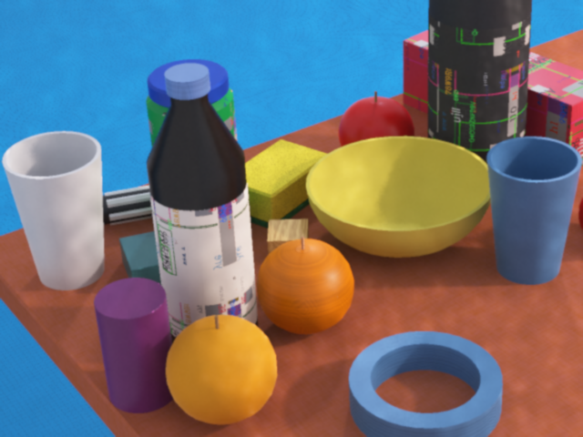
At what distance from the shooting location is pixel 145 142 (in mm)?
2610

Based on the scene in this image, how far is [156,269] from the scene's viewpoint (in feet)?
3.329

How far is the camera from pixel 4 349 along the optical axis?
6.668 feet

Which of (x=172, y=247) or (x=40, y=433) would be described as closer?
(x=172, y=247)

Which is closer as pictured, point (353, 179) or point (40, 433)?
point (353, 179)

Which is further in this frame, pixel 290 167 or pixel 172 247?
pixel 290 167

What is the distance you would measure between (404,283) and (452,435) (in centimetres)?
20.1

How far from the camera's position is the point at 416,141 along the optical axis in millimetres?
1112

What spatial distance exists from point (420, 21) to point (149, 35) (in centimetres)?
66.0

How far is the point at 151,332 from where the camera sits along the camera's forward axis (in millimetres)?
862

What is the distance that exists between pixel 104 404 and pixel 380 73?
6.574ft

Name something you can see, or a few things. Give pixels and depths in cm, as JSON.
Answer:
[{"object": "cup", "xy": [531, 205], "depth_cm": 95.4}, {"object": "sponge", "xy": [279, 181], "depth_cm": 109.0}]

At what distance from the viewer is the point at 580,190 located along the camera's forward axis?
1121 mm

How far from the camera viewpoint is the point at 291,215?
43.44 inches

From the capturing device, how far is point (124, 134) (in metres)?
2.646

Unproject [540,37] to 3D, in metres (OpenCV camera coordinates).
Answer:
(0.582, -0.423, 2.954)

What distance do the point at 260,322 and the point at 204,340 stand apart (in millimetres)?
134

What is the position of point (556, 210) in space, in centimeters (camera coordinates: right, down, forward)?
(20.1, -0.6, 96.0)
